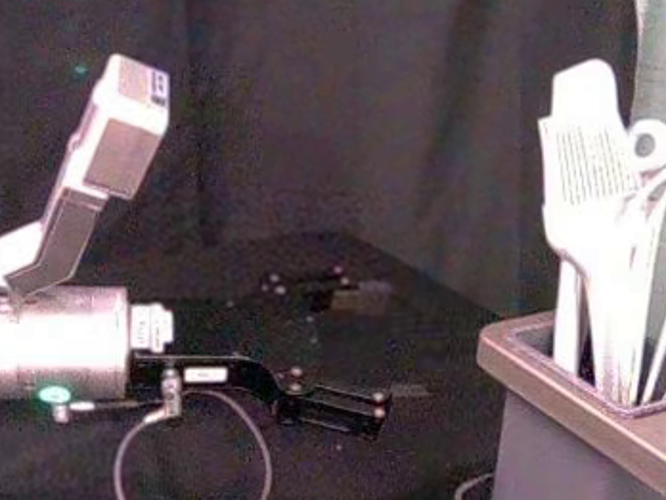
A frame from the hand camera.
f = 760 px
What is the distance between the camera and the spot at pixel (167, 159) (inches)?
Approximately 30.6 in.
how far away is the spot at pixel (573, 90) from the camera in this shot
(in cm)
It's roughly 30.3 cm from the lens.
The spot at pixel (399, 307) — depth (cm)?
Its depth is about 71.1 cm.
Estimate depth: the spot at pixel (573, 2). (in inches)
The camera is 33.4 in from the spot at pixel (573, 2).
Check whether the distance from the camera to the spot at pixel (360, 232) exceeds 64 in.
no
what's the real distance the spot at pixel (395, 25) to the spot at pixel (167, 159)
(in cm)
Roughly 28.3 cm.
